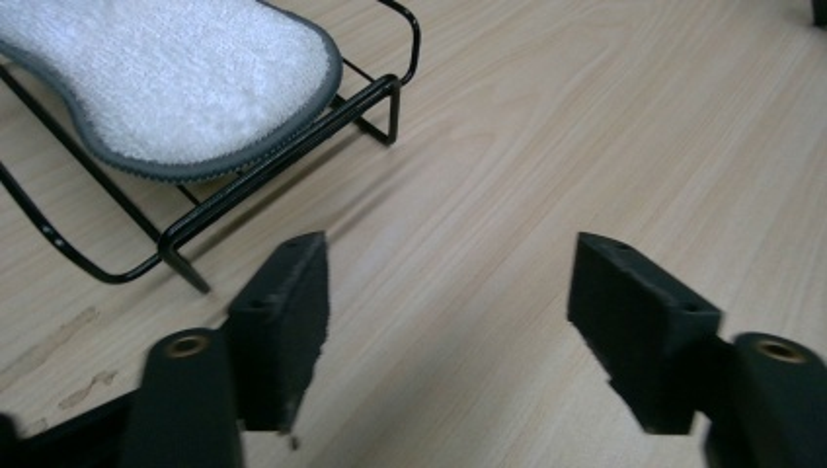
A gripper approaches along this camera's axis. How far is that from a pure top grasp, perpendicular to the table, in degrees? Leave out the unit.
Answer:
30
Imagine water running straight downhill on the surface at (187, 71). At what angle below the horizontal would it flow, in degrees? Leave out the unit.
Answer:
6
